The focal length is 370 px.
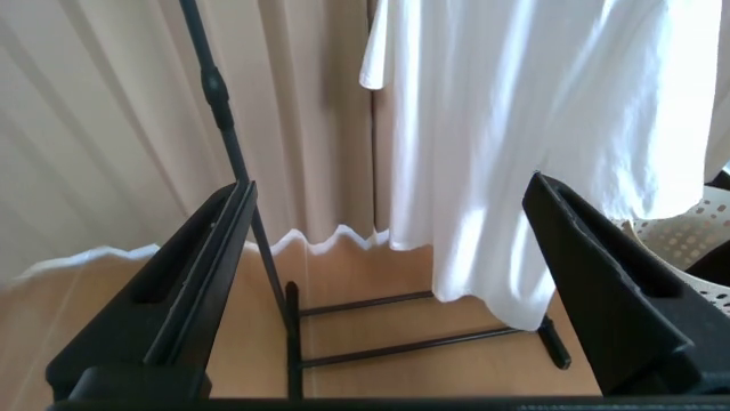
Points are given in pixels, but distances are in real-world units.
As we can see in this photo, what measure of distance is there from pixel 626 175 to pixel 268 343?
3.463 feet

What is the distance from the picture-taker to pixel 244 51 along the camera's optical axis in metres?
0.91

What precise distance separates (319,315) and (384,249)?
1.144 ft

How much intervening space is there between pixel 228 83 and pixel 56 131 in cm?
50.0

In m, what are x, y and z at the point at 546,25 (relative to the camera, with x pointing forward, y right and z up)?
(0.440, 0.220, 0.214)

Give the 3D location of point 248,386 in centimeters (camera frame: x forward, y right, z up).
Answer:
(106.3, -32.4, -51.6)

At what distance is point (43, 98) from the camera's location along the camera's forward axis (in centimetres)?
93.2

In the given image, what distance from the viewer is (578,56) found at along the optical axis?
1.331ft

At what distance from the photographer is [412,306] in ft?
4.02

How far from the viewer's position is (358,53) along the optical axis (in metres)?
0.95

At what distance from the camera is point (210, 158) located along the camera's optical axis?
111.8cm

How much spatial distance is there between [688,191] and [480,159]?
274mm

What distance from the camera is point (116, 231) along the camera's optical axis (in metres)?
1.31

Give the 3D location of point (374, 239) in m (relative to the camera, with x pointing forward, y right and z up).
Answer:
(1.398, 0.048, -0.124)

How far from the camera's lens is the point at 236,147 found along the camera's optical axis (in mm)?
637

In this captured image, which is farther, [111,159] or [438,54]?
[111,159]

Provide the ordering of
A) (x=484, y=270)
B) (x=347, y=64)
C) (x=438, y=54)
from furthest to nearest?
(x=347, y=64) > (x=484, y=270) > (x=438, y=54)

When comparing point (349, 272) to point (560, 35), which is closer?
point (560, 35)

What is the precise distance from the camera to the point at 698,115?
0.36 meters

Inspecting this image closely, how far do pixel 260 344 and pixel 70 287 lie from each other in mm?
788

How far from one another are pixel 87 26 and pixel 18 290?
1091 millimetres

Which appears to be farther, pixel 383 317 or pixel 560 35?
pixel 383 317

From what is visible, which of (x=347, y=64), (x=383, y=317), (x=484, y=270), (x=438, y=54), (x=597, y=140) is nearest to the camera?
(x=597, y=140)
